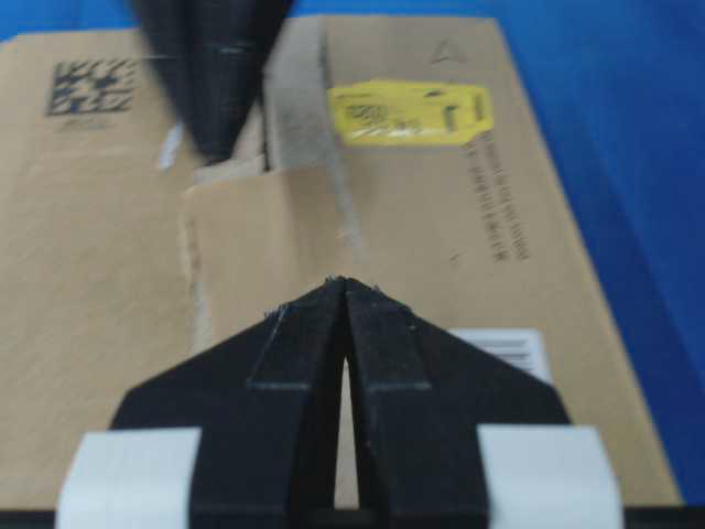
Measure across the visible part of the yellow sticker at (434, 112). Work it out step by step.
True size ≈ 6.2 cm
Edges: (333, 112), (492, 112)
Apparent size = 492 - 333 = 159 px
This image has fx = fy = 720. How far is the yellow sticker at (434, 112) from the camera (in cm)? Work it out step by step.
Distance from the camera = focal length · true size / apparent size = 720 · 6.2 / 159 = 28.1 cm
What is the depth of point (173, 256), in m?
0.228
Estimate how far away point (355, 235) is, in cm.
23.5
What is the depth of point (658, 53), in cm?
47.9
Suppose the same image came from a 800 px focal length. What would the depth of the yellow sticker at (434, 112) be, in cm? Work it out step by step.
Distance from the camera = focal length · true size / apparent size = 800 · 6.2 / 159 = 31.2 cm
